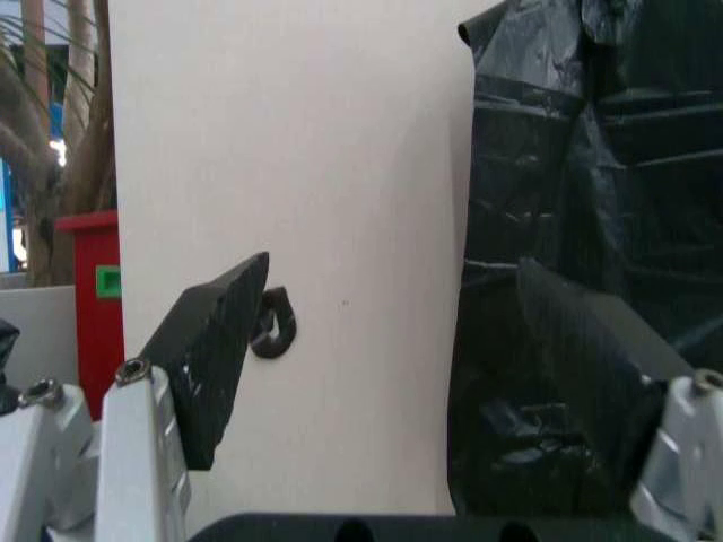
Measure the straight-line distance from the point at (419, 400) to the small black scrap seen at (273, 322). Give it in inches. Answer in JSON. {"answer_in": 7.6}
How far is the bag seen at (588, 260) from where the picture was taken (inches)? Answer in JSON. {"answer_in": 15.3}
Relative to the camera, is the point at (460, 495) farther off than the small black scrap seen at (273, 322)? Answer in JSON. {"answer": false}
